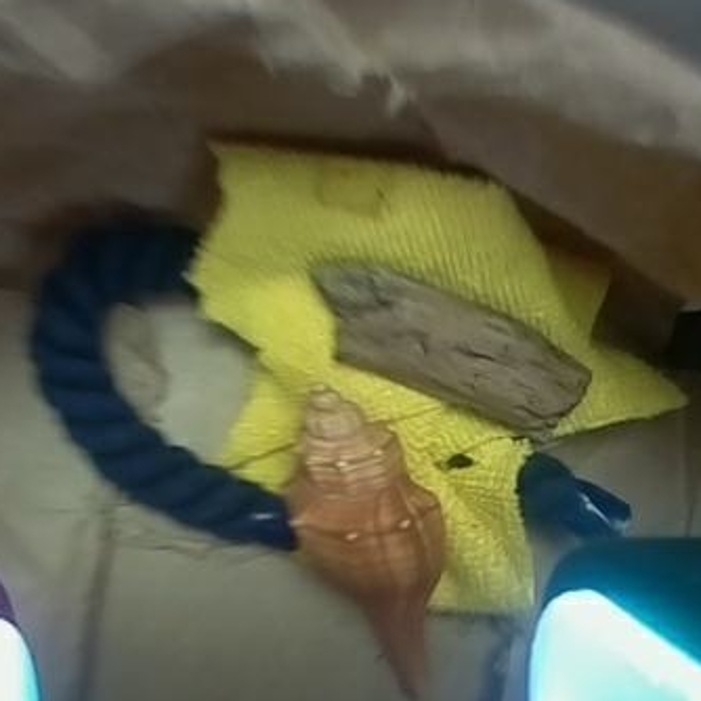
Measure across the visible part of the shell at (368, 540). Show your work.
Actual span: about 3.1 cm
Edges: (317, 574), (435, 498)
Span in pixels = sqrt((435 - 317)^2 + (574 - 498)^2) = 140 px
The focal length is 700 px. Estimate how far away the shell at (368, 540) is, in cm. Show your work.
Distance from the camera = focal length * actual span / span in pixels = 700 * 3.1 / 140 = 15.5 cm
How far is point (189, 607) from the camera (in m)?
0.171
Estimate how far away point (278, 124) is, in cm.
13.8
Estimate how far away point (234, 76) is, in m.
0.115
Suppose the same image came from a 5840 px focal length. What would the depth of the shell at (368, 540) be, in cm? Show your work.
Distance from the camera = focal length * actual span / span in pixels = 5840 * 3.1 / 140 = 129.3 cm
